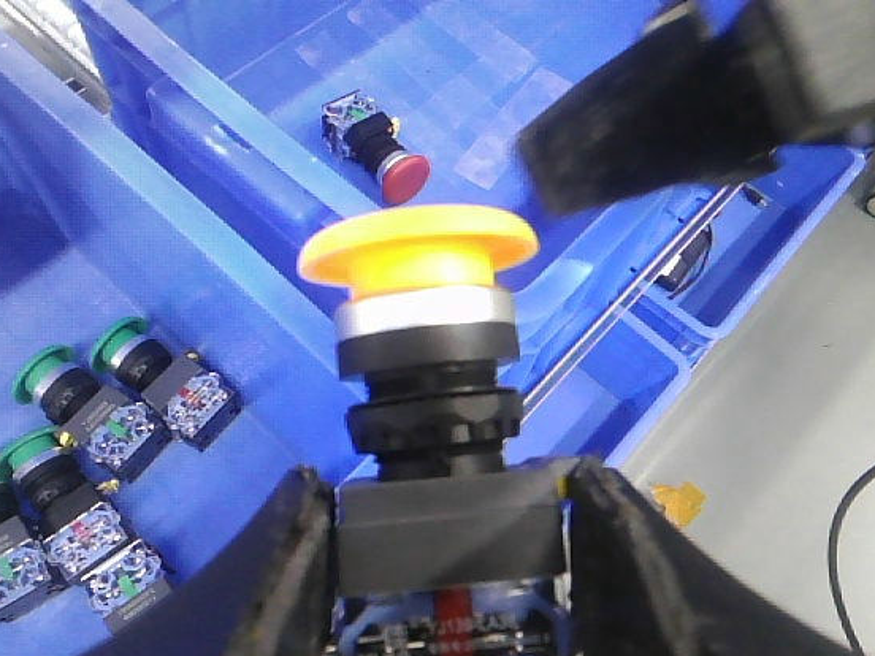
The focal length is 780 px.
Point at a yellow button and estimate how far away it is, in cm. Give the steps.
Pixel: (412, 246)
Edges: (298, 262), (536, 236)
Span in pixels = sqrt((536 - 298)^2 + (262 - 236)^2) = 239 px
Actual span: about 3.6 cm
Distance = focal length * actual span / span in pixels = 780 * 3.6 / 239 = 11.7 cm
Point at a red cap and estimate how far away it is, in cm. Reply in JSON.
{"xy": [406, 178], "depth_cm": 52.4}
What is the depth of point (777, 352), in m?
1.42
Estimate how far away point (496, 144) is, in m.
0.57
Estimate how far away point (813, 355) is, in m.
1.42
